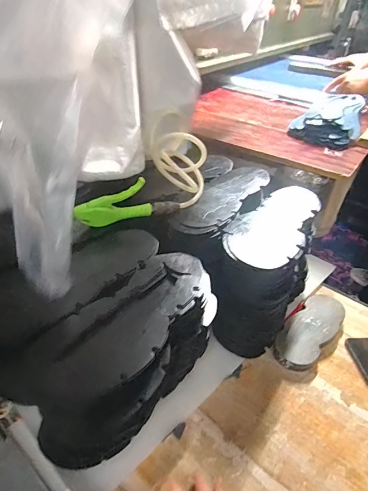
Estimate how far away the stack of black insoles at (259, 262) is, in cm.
64.4
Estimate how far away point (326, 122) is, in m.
0.907
